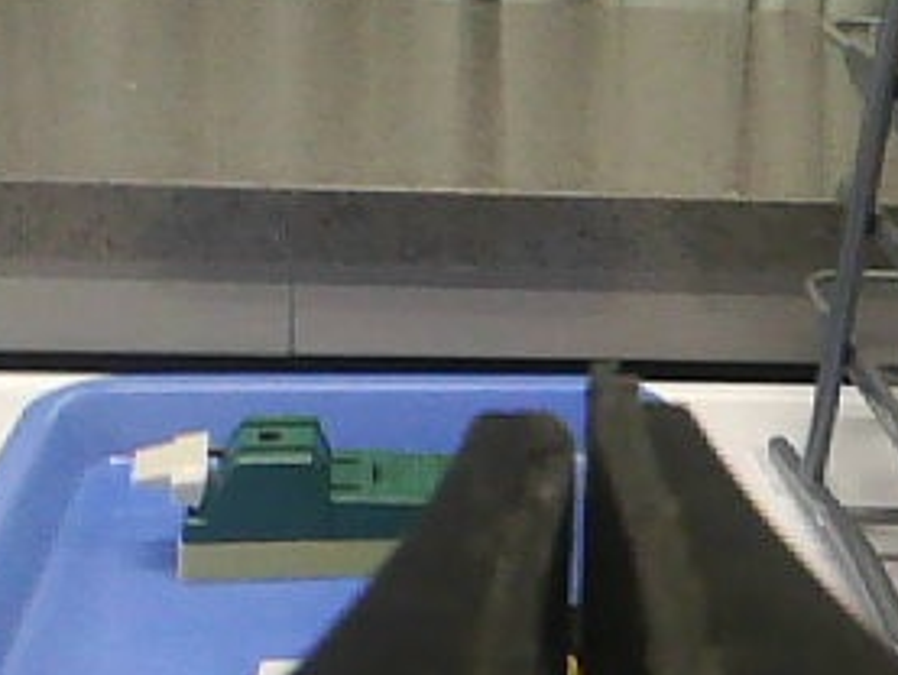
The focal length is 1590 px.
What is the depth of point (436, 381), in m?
0.685
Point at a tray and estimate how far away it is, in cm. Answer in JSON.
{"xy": [53, 670], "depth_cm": 51.4}
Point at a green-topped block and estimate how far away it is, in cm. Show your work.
Position in the image: (293, 507)
Edges: (314, 417), (314, 576)
Apparent span = 576 - 417 = 159 px
Real span ≈ 5.7 cm
Depth = focal length * real span / apparent span = 1590 * 5.7 / 159 = 57.0 cm
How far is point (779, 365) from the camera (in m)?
0.789
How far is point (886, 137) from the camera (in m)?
0.578
